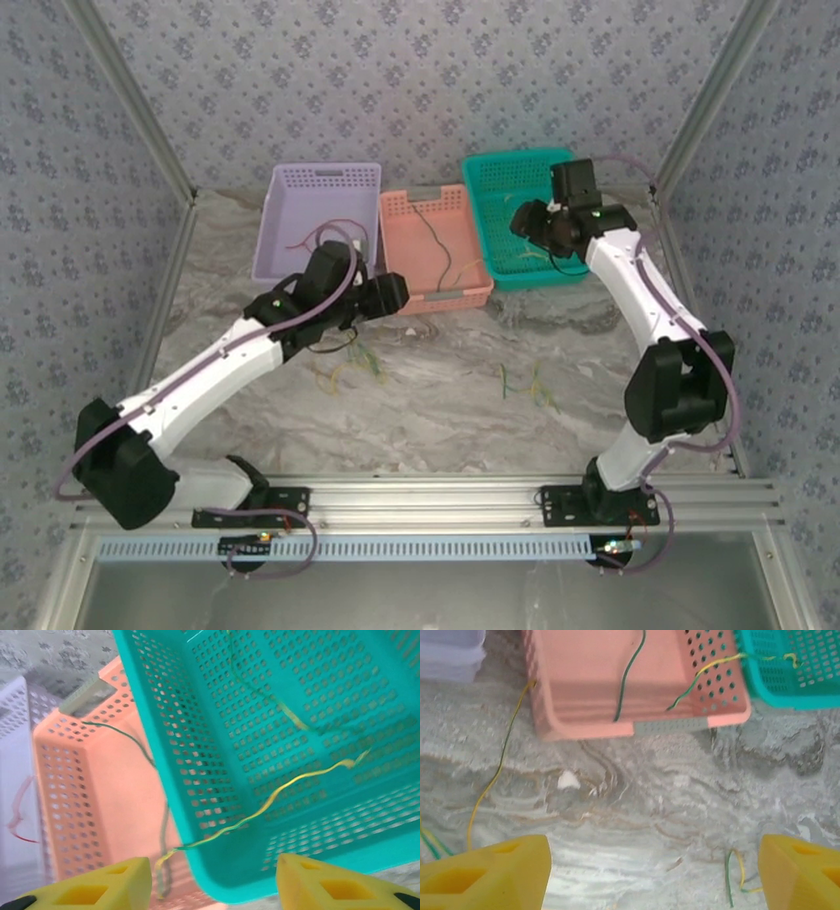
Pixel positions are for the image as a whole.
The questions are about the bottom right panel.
**I need the distance between the fingertips and the salmon-pink perforated plastic basket located at (576, 636). Round it.**
11 in

